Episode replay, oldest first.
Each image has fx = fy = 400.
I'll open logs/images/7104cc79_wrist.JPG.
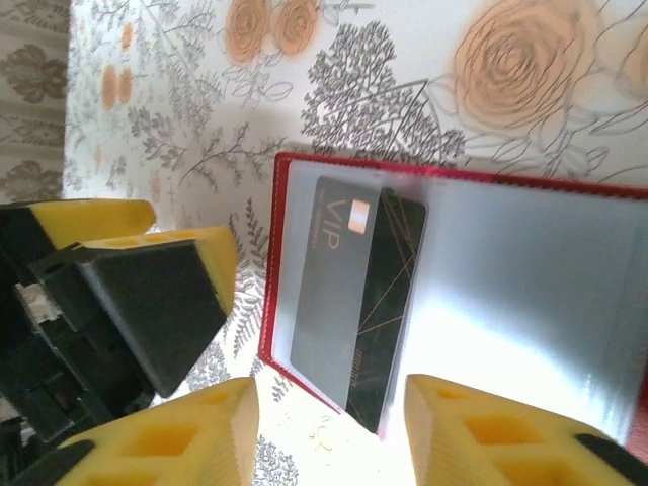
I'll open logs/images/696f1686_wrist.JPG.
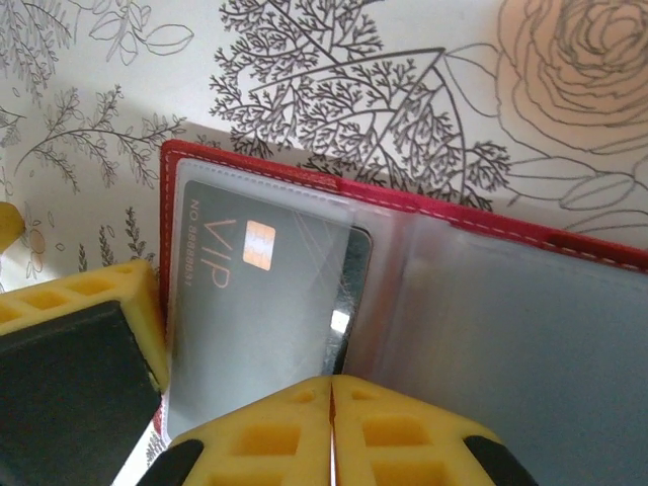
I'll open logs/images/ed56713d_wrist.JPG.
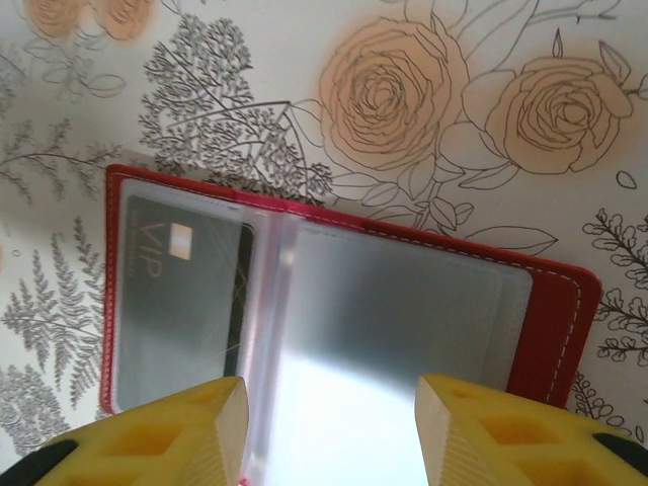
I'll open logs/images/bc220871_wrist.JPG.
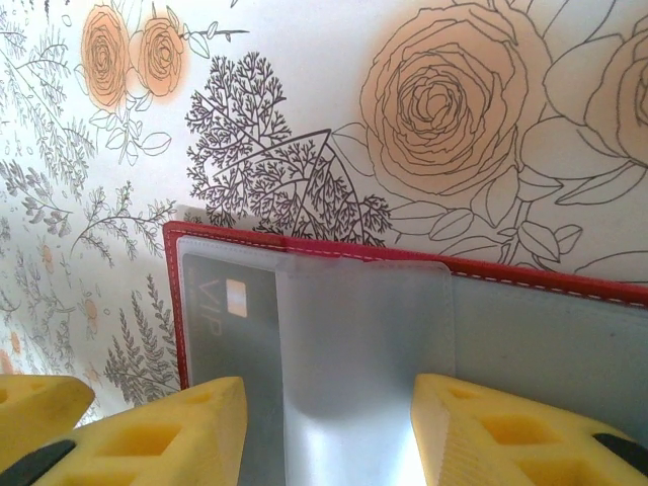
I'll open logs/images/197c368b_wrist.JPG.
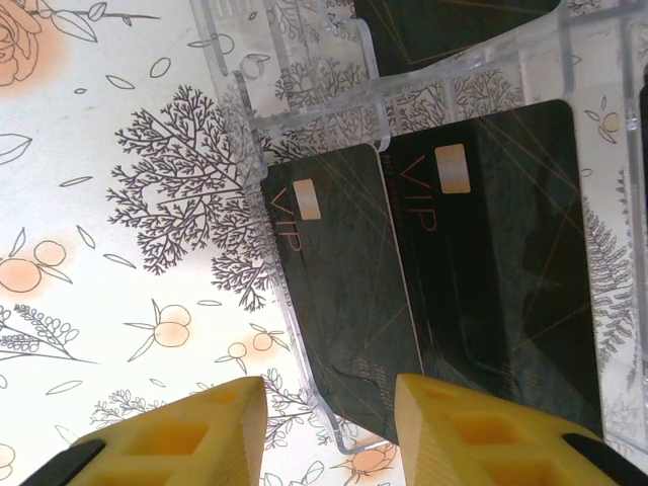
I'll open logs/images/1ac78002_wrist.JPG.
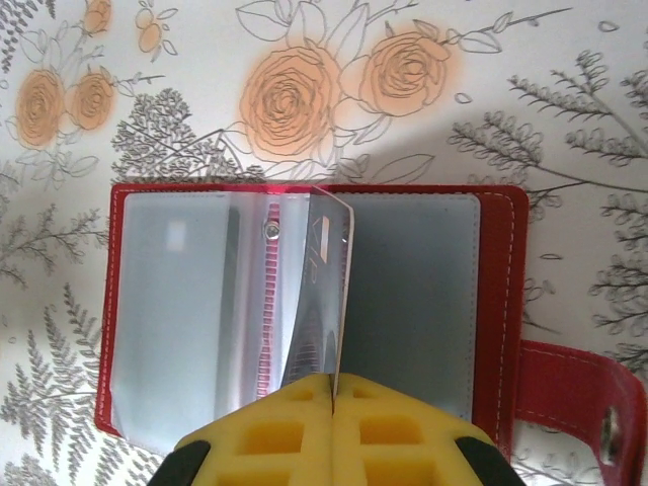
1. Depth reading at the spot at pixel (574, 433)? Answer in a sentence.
Measured from the camera, the spot at pixel (574, 433) is 9.8 cm away.
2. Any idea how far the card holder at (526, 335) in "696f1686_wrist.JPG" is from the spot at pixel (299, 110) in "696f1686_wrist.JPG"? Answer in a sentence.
The 3D distance between the card holder at (526, 335) in "696f1686_wrist.JPG" and the spot at pixel (299, 110) in "696f1686_wrist.JPG" comes to 7.0 cm.
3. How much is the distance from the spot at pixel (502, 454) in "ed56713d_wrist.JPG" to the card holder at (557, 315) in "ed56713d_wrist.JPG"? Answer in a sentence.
A straight line from the spot at pixel (502, 454) in "ed56713d_wrist.JPG" to the card holder at (557, 315) in "ed56713d_wrist.JPG" would be 4.8 cm long.
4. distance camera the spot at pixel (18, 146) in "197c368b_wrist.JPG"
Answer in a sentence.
The depth of the spot at pixel (18, 146) in "197c368b_wrist.JPG" is 11.2 cm.
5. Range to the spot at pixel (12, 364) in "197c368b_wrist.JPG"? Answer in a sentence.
The spot at pixel (12, 364) in "197c368b_wrist.JPG" appears at a camera distance of 12.2 cm.
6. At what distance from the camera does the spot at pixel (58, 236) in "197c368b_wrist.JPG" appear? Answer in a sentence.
The spot at pixel (58, 236) in "197c368b_wrist.JPG" sits 11.9 cm from the camera.
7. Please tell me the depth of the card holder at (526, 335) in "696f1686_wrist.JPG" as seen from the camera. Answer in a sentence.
From where the picture was taken, the card holder at (526, 335) in "696f1686_wrist.JPG" is about 7.4 cm away.
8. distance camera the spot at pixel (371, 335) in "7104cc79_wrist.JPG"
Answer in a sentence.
As far as I can tell, the spot at pixel (371, 335) in "7104cc79_wrist.JPG" is 15.2 cm from the camera.
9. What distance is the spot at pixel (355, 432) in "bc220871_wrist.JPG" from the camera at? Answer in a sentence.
Along the camera's viewing axis, the spot at pixel (355, 432) in "bc220871_wrist.JPG" is 9.4 cm out.
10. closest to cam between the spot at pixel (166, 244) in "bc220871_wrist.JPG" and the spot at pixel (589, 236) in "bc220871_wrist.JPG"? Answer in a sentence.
Of the spot at pixel (166, 244) in "bc220871_wrist.JPG" and the spot at pixel (589, 236) in "bc220871_wrist.JPG", the camera is closer to the spot at pixel (589, 236) in "bc220871_wrist.JPG".
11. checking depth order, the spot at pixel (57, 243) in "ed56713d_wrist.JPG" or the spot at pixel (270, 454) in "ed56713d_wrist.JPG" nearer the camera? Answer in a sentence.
Looking at the spot at pixel (57, 243) in "ed56713d_wrist.JPG" and the spot at pixel (270, 454) in "ed56713d_wrist.JPG", what sits nearer the lens is the spot at pixel (270, 454) in "ed56713d_wrist.JPG".
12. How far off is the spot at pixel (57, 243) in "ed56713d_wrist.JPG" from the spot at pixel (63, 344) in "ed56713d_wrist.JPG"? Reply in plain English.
Straight-line distance, the spot at pixel (63, 344) in "ed56713d_wrist.JPG" to the spot at pixel (57, 243) in "ed56713d_wrist.JPG": 4.8 cm.
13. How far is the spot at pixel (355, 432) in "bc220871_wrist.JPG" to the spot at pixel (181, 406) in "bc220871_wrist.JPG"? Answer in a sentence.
The direct distance between the spot at pixel (355, 432) in "bc220871_wrist.JPG" and the spot at pixel (181, 406) in "bc220871_wrist.JPG" works out to 4.2 cm.
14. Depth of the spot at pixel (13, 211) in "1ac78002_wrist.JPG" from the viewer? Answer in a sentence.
From where the picture was taken, the spot at pixel (13, 211) in "1ac78002_wrist.JPG" is about 20.6 cm away.
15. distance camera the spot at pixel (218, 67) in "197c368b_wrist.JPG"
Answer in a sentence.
The range from the camera to the spot at pixel (218, 67) in "197c368b_wrist.JPG" is 12.0 cm.
